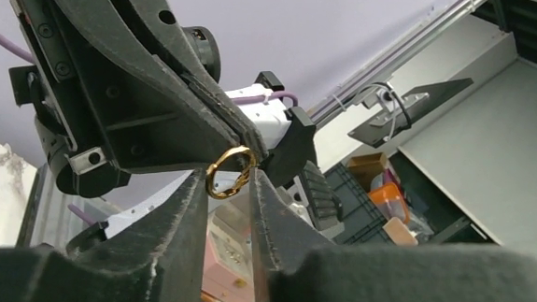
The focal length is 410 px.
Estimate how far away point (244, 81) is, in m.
0.817
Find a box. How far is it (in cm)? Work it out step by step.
Position in the image: (368, 165)
Endpoints: (355, 178), (381, 153)
Span in the image = √((381 − 355)² + (178 − 153)²) = 36 px
True span ≈ 27.1 cm
Distance = focal length × true span / span in the image = 410 × 27.1 / 36 = 308.6 cm
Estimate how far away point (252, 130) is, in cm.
15.4
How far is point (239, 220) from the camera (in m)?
1.119
